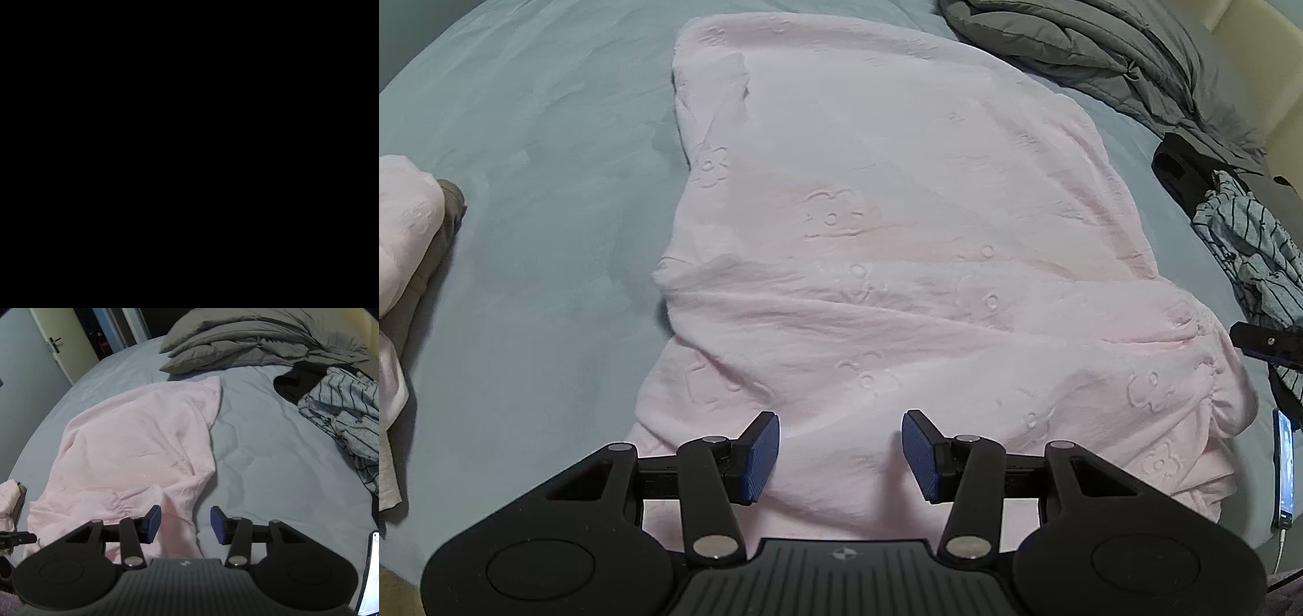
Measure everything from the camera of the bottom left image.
Distance from camera: which is greater, the spot at pixel 265,387 or the spot at pixel 235,457?
Answer:
The spot at pixel 265,387.
How far is the spot at pixel 254,392 from me, looking through this camera?
Answer:
40.0 centimeters.
Depth ordering question: the spot at pixel 97,413 in front of the spot at pixel 48,378 relative to the camera? True or false?
Answer:
True.
Has the spot at pixel 99,384 got more than 160 centimeters of space between it and the camera? True or false?
Answer:
False.
the depth at the spot at pixel 133,443?
Answer:
34.7 centimeters.
Compute the norm of the vector from the spot at pixel 133,443 to the spot at pixel 265,387.
Answer:
35.4 centimeters.
Measure the spot at pixel 254,392 to the spot at pixel 99,384, straight line.
Answer:
77.0 centimeters.
